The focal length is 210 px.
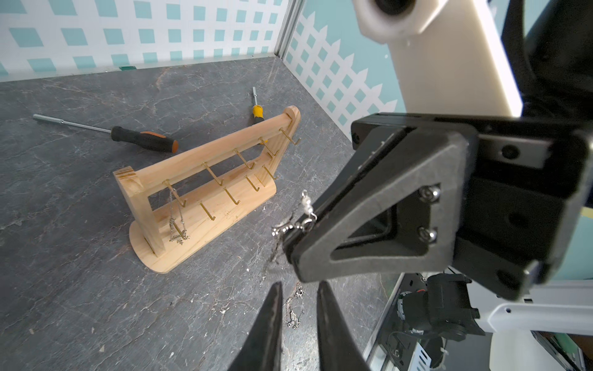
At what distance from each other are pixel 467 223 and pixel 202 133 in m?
0.468

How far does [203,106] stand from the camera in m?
0.486

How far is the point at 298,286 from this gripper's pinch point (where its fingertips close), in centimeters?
30.8

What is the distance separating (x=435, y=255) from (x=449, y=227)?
15 millimetres

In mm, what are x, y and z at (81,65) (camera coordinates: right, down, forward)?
(-444, -218, 421)

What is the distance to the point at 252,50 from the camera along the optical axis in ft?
2.305

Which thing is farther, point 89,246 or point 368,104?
point 368,104

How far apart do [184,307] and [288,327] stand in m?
0.160

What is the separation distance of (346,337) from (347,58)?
0.706 meters

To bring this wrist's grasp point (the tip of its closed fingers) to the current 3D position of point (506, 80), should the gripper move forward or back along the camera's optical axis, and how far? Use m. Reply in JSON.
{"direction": "back", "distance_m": 0.018}

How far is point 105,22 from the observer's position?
1.313ft

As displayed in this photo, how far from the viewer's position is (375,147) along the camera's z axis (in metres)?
0.101

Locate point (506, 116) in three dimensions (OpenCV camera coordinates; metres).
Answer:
(0.083, -0.024, 0.083)

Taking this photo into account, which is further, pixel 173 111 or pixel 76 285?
pixel 173 111

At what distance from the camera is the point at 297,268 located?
0.085 metres

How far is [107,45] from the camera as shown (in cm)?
42.8

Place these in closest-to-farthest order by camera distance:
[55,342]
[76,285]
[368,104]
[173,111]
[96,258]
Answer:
[55,342]
[76,285]
[96,258]
[173,111]
[368,104]

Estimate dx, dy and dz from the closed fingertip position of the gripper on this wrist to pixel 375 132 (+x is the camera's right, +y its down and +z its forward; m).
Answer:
(0.040, -0.074, 0.014)

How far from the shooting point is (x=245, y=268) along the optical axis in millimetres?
352

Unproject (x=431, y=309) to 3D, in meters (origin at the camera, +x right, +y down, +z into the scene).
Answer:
(0.220, 0.202, 0.344)

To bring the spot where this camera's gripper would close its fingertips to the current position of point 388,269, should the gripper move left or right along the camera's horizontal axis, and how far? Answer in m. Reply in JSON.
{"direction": "right", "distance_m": 0.041}

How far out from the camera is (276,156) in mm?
358

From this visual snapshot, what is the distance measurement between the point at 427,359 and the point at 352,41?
742 mm

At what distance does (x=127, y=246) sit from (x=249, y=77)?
1.616 feet

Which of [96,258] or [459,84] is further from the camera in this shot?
[96,258]

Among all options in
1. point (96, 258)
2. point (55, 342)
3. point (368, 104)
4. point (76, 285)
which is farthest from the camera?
point (368, 104)

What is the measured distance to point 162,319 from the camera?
278 mm
